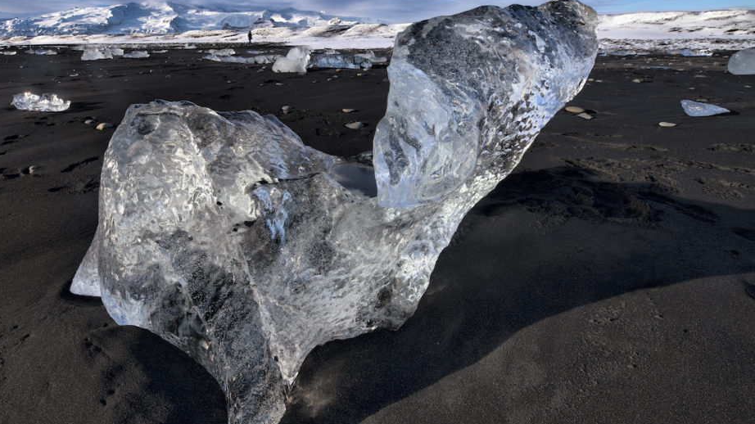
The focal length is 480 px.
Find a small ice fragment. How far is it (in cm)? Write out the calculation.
Position in the image: (40, 102)
Opposite edges: (13, 100), (70, 105)
Apparent span = √((70 − 13)² + (105 − 100)²) = 57 px
Real span ≈ 30.3 cm
Distance = focal length × real span / apparent span = 480 × 30.3 / 57 = 255.2 cm
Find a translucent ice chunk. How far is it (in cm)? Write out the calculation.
Position in the image: (318, 214)
Opposite edges: (121, 322), (594, 29)
Apparent span = √((594 − 121)² + (322 − 29)²) = 556 px
Real span ≈ 103.9 cm
Distance = focal length × real span / apparent span = 480 × 103.9 / 556 = 89.7 cm
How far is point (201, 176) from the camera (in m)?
0.86
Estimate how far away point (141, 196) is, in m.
0.87
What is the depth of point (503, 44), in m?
0.90
